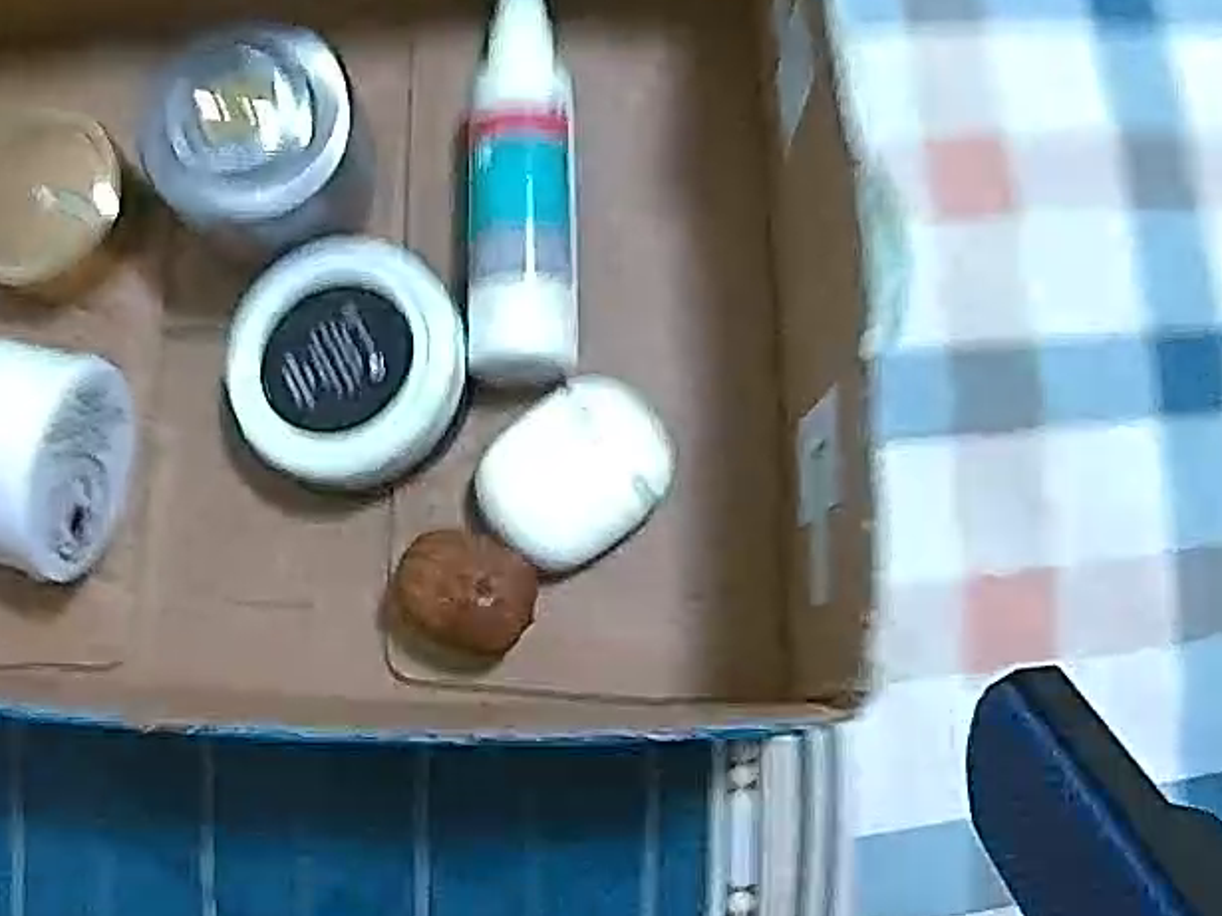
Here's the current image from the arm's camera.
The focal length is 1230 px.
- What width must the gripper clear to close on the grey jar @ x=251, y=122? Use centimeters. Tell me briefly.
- The breadth of the grey jar @ x=251, y=122 is about 6.6 cm.
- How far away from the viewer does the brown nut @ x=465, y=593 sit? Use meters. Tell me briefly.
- The brown nut @ x=465, y=593 sits 0.322 m from the camera.
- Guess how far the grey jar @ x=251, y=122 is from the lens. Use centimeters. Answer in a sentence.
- The distance between the lens and the grey jar @ x=251, y=122 is 35.3 cm.
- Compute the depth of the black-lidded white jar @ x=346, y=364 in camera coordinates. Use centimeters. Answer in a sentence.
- The distance between the lens and the black-lidded white jar @ x=346, y=364 is 35.0 cm.
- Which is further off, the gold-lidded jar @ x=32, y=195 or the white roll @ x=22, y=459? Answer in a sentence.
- Between the gold-lidded jar @ x=32, y=195 and the white roll @ x=22, y=459, the greater distance from the camera belongs to the gold-lidded jar.
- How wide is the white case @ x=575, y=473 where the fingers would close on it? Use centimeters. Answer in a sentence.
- The width across the white case @ x=575, y=473 works out to 5.5 cm.
